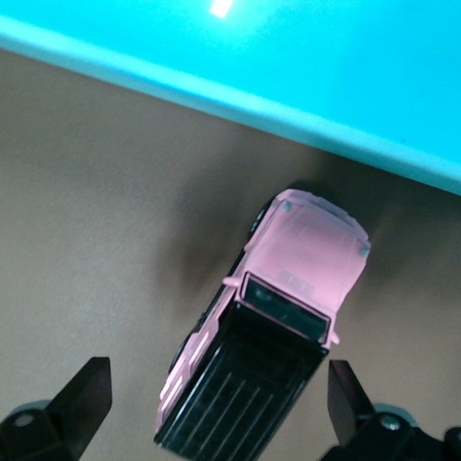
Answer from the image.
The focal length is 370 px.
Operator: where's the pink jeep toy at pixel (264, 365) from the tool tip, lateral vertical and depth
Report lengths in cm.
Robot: 1.7 cm right, 1.5 cm up and 2.8 cm back in the gripper frame.
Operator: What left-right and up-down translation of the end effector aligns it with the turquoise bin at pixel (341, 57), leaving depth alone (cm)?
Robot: Needs 5.6 cm right and 14.1 cm up to point at the turquoise bin at pixel (341, 57).
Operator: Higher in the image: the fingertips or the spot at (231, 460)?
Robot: The fingertips are higher in the image.
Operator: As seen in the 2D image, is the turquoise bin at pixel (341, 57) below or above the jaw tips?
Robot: In the 2D image, the turquoise bin at pixel (341, 57) is above the jaw tips.
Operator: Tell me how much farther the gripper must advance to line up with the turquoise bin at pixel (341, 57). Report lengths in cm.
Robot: About 3.0 cm, forward only.
